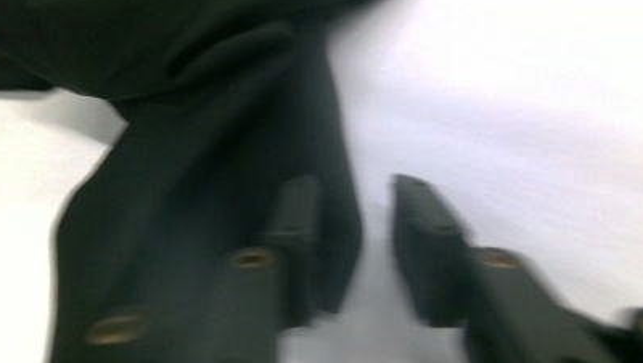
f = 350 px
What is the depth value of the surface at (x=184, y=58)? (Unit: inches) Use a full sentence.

The z-distance from the camera to the surface at (x=184, y=58) is 4.9 in.

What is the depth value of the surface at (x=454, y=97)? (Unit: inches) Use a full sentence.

The z-distance from the camera to the surface at (x=454, y=97) is 5.5 in.

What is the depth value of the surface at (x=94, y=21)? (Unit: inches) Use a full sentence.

The z-distance from the camera to the surface at (x=94, y=21) is 4.1 in.

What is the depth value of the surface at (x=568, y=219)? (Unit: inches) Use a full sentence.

The z-distance from the camera to the surface at (x=568, y=219) is 4.4 in.

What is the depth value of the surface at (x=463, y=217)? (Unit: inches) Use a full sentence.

The z-distance from the camera to the surface at (x=463, y=217) is 4.5 in.

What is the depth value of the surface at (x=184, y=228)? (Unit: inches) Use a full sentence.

The z-distance from the camera to the surface at (x=184, y=228) is 4.2 in.

